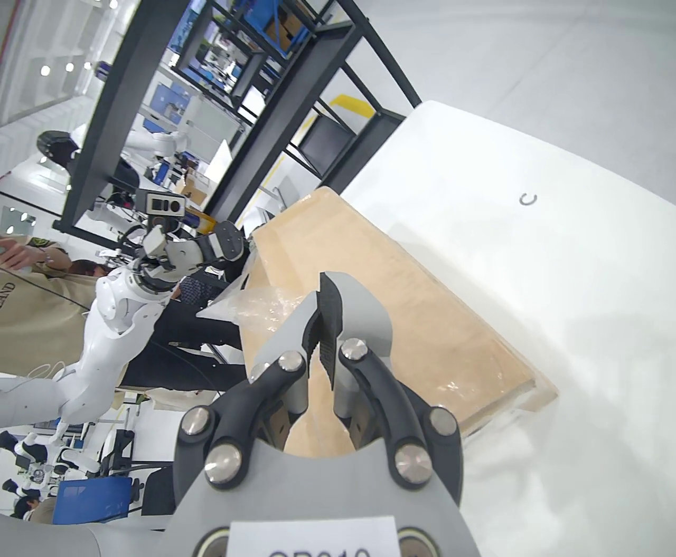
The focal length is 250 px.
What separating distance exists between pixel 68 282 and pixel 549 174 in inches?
46.18

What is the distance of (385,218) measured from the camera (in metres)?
0.465

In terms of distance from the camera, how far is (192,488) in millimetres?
52

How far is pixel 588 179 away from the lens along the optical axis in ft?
0.828

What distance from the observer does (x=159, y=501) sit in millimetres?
914

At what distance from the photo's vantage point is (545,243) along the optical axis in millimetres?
268

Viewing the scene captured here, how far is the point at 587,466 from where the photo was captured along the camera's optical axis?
0.191m

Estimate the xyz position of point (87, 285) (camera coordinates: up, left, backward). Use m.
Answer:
(-0.016, 0.759, -0.795)

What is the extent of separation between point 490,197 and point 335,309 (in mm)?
340

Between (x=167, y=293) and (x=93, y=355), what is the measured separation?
0.639 ft

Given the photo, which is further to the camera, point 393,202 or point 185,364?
point 185,364

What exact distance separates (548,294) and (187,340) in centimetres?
97.4

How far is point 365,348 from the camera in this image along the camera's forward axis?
0.271ft

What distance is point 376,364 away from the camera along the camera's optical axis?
0.078 m

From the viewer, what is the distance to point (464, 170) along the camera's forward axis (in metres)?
0.373

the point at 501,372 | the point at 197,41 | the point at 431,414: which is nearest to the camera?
the point at 431,414

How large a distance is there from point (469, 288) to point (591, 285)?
0.117m

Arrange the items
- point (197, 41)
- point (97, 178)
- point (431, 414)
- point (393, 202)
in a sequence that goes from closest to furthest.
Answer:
point (431, 414) < point (393, 202) < point (97, 178) < point (197, 41)

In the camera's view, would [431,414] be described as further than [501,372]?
No

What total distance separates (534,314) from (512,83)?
51.57 inches

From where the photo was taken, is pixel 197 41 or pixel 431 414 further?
pixel 197 41

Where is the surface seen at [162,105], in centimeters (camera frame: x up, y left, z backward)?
(191.7, 178.0, -265.3)

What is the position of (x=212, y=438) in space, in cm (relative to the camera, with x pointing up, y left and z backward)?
(-4.0, 2.9, -6.5)
